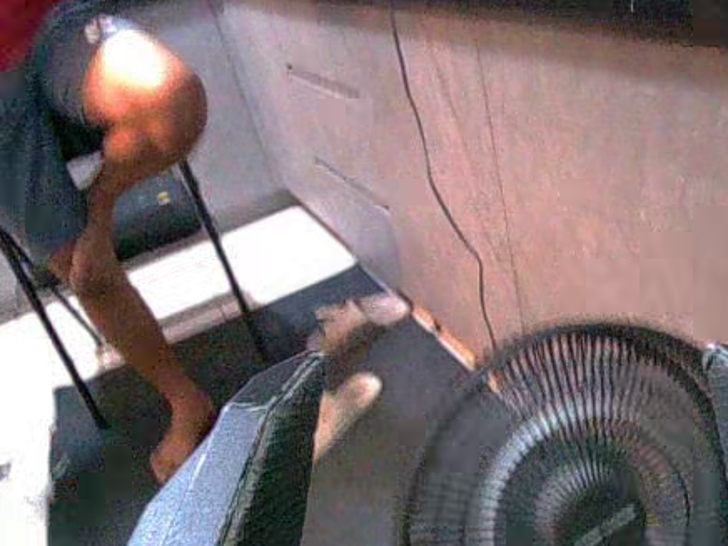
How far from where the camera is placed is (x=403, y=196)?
1.265 m

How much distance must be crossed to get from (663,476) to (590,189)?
328 millimetres

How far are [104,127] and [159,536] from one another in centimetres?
110.4

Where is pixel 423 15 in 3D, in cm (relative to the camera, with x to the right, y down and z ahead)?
(8.2, -35.0, 92.5)

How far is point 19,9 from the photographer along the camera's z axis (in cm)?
106.9

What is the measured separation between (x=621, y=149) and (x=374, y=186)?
30.19 inches

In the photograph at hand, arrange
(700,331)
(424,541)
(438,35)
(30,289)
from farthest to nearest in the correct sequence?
(30,289)
(438,35)
(700,331)
(424,541)

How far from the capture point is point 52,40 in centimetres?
107.2

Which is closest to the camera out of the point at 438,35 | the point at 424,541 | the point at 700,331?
the point at 424,541

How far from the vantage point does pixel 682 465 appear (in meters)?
0.526

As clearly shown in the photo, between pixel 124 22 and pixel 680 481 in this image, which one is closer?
pixel 680 481

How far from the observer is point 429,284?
1.328 meters

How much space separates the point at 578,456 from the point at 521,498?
2.21 inches

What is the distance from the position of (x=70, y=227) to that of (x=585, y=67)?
0.899 meters

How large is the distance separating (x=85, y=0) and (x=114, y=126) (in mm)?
244

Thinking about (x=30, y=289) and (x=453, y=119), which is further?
(x=30, y=289)

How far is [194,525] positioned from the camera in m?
0.074

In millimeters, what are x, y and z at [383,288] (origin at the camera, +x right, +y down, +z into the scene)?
(48, 36, 1623)

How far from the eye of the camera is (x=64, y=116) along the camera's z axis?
1116mm

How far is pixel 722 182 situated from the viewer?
554mm

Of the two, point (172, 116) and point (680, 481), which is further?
point (172, 116)

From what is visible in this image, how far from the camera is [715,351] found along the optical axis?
0.337 ft

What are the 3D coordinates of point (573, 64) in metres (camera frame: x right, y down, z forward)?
(0.214, -0.213, 0.678)
